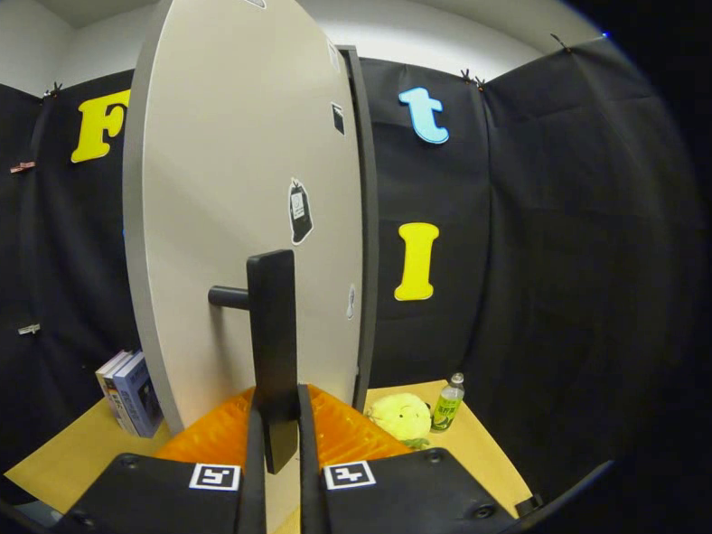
> In terms of depth, which comes first from the camera: the spot at pixel (102,201) or the spot at pixel (505,145)?
the spot at pixel (102,201)
> Compute the norm of the vector from the spot at pixel (137,437) to the spot at pixel (102,201). Round it. Write numbers in words.
eighty centimetres
> Tell me how far into the scene the spot at pixel (100,211) sits, measured from the camera. Round it. Write numbers in words.
sixty-four centimetres
> Give the depth of the spot at pixel (37,255) relative to the camera. Round it. Write numbers in words.
fifty-three centimetres
> Is it the case that the spot at pixel (46,151) is closer to the camera than the spot at pixel (137,437)? Yes or no?
no
> How far is the spot at pixel (132,352) from the spot at pixel (46,151)? Round it. Write numbers in words.
ninety centimetres
> What's the camera's distance to the spot at pixel (132,352)? Round it. Write numbers in words.
fifty-one centimetres
